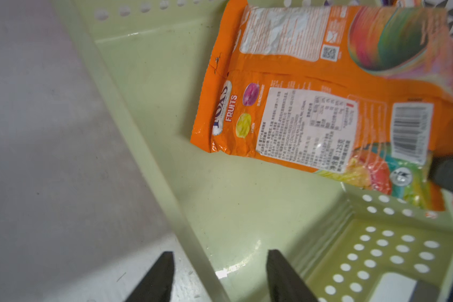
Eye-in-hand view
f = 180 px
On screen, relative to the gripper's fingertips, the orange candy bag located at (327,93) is higher.
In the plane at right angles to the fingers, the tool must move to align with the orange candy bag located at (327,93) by 0.081 meters right and 0.066 meters up.
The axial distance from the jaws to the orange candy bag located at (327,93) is 0.068 meters.
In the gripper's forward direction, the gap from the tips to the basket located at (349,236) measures 0.086 meters.
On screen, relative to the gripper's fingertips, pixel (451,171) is higher.
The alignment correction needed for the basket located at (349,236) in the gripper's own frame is 0.162 meters right and 0.091 meters down.
